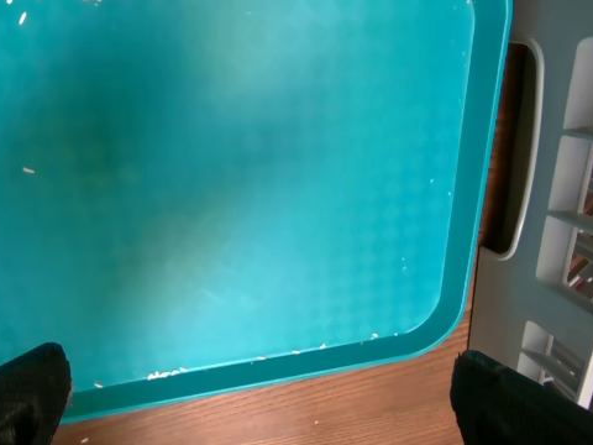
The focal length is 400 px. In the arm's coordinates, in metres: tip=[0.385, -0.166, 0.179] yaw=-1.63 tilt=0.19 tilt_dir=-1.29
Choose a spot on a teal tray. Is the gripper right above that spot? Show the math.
Teal tray: pixel (177, 174)
Where the gripper would land: (211, 169)
Gap right in the picture ~ -0.022 m
Gap up in the picture ~ -0.002 m
Picture right, in the arm's axes = (cos(yaw), sin(yaw)) = (cos(-1.63), sin(-1.63)) = (-0.059, -0.998)
Picture up, in the arm's axes = (-sin(yaw), cos(yaw)) = (0.998, -0.059)
Move = gap right * picture right + gap up * picture up = -0.022 * (-0.059, -0.998) + (-0.002) * (0.998, -0.059) = (-0.001, 0.022) m
New position = tip + move = (0.385, -0.166) + (-0.001, 0.022) = (0.384, -0.144) m
Length of the move = sqrt((-0.001)**2 + 0.022**2) = 0.022 m
Lined up (within 0.02 m)? 0.022 >= 0.02, so no
